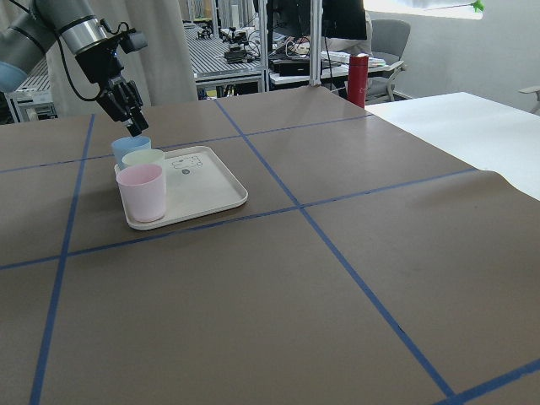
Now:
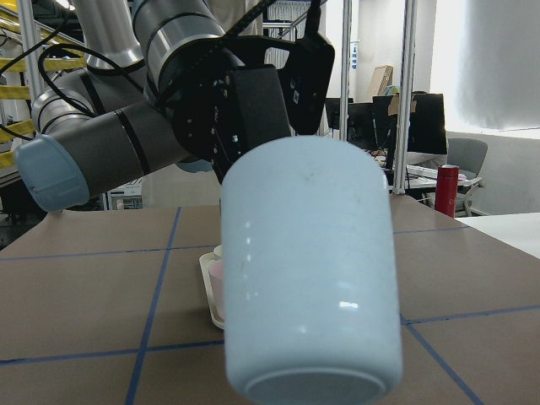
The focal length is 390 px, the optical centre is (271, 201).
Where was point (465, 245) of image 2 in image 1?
[364, 132]
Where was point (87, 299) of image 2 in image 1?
[4, 216]
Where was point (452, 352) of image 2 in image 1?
[333, 226]
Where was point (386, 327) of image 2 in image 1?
moved
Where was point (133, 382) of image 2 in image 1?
[58, 282]
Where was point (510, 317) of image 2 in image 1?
[386, 194]
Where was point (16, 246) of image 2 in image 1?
out of view
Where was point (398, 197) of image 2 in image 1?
[314, 89]
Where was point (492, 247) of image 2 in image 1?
[387, 133]
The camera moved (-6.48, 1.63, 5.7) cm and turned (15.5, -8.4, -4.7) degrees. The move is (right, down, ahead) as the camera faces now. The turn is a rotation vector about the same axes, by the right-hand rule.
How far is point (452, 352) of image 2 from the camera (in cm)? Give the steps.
Same point in image 1: (333, 226)
Lens distortion: small
With the camera's turn undone = (333, 226) rotated by (-15.5, 8.4, 4.7) degrees = (392, 348)
Shift in x = 392 − 452 = -60 px
Pixels from centre = 392 − 271 = 121 px
Depth = (focal length × move right − pixels from centre × move ahead) ÷ shift = (390 × (-6.48) − 121 × 5.7) ÷ (-60) = (-2527.2 − 689.7) ÷ (-60) = -3216.9 ÷ (-60) = 53.6 cm
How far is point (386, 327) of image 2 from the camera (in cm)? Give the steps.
Same point in image 1: it moved, so can't triangulate
Depth by eye ≈ 13.0 cm
